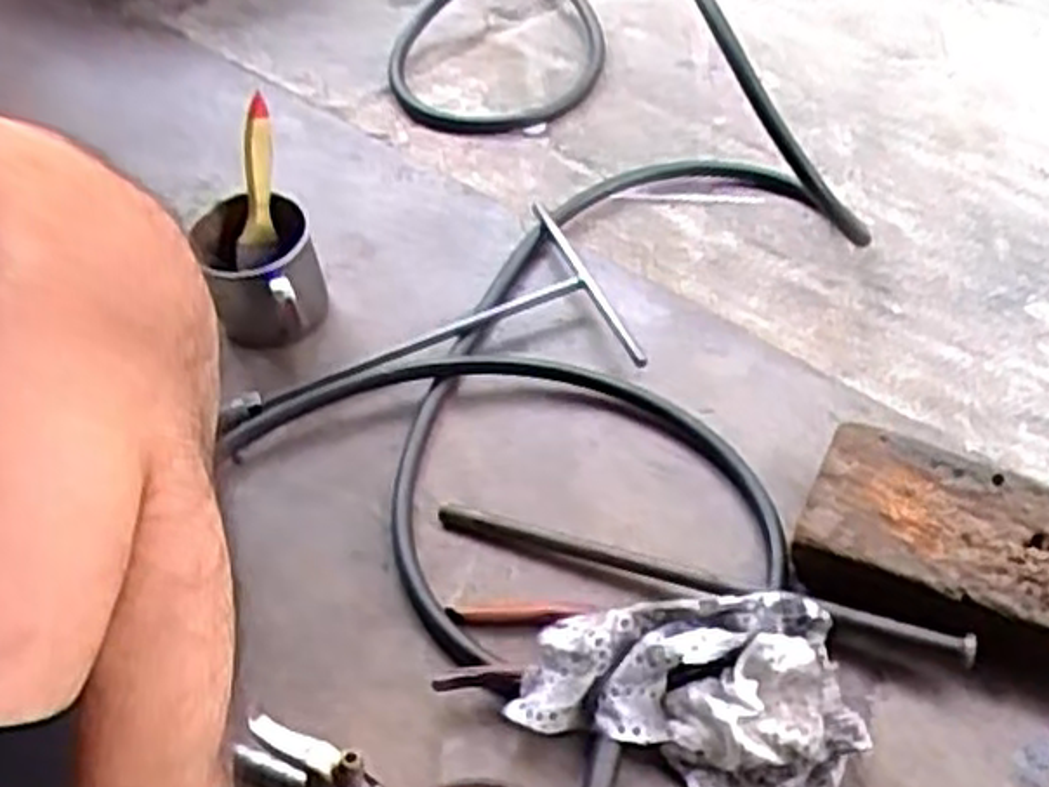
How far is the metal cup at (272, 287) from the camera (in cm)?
82.6
